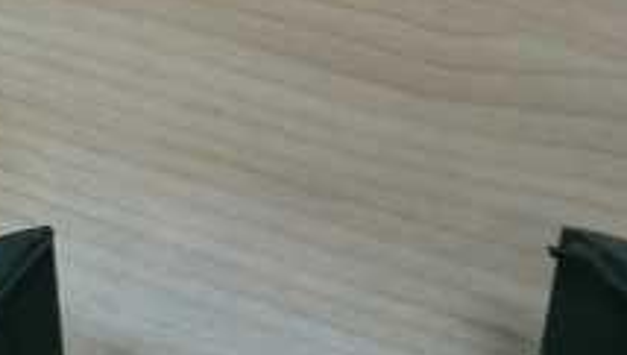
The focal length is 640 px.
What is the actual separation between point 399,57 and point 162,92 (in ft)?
0.172

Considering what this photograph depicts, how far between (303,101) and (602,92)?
62mm

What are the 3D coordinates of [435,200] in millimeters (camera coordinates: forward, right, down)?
(126, 23, 5)

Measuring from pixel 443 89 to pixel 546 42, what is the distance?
0.087 feet

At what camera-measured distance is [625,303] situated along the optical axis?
0.076 metres

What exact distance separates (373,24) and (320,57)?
15 millimetres

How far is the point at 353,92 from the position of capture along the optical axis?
0.455 feet

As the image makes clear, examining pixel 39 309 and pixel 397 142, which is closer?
pixel 39 309

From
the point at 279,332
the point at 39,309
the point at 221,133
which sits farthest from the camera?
the point at 221,133

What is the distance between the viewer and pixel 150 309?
11.2 cm

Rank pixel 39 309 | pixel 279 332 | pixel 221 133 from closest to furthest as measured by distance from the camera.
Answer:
pixel 39 309 < pixel 279 332 < pixel 221 133

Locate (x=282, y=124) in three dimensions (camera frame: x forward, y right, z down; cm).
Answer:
(13.4, -0.7, -1.1)

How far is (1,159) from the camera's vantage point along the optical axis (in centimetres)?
12.7

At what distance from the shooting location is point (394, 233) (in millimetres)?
122

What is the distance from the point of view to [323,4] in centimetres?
15.1

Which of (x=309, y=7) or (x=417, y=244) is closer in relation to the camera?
(x=417, y=244)

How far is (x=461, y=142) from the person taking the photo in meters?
0.133

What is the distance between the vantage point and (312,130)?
0.437 ft

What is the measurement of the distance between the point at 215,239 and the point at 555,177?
67 millimetres

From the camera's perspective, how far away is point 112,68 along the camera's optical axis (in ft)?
0.459

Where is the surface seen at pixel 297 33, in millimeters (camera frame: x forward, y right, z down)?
(147, -4, -32)
